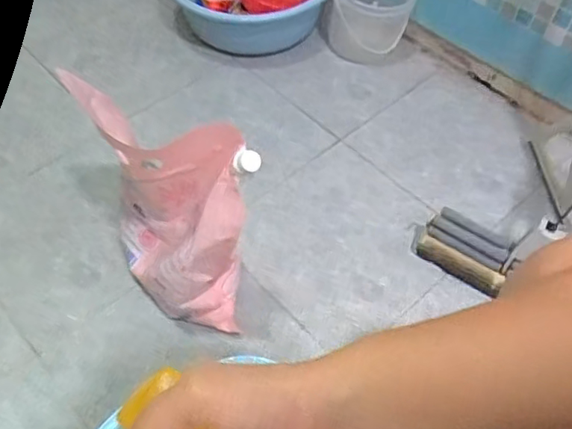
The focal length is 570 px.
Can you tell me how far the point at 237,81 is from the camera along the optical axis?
114.9cm

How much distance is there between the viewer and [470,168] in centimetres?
101.8

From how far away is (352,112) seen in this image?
110.0 centimetres

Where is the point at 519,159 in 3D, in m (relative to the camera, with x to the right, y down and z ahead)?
(0.413, -0.097, 1.008)

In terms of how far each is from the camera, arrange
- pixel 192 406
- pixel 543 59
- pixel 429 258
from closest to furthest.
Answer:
pixel 192 406, pixel 429 258, pixel 543 59

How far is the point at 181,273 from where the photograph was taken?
2.309ft

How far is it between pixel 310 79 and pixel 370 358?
0.961 m

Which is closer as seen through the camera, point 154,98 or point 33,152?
point 33,152

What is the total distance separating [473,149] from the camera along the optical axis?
1037mm

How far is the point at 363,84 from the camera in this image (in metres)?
1.145

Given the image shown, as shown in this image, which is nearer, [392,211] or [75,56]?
[392,211]

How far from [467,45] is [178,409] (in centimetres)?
104.9

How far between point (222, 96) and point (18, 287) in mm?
522

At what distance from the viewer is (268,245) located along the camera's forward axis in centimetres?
89.8

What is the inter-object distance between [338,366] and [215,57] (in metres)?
1.028

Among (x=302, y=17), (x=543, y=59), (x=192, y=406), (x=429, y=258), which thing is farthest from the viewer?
(x=302, y=17)

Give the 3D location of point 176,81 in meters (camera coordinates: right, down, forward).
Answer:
(-0.225, -0.272, 1.168)

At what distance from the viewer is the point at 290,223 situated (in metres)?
0.932

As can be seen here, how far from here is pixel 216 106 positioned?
112.3 cm

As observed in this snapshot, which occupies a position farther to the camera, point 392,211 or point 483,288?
point 392,211

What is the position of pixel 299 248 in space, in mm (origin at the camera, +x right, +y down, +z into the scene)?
(21, 54, 903)

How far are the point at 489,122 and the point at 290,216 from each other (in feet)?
1.453

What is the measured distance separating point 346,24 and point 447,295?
583 millimetres
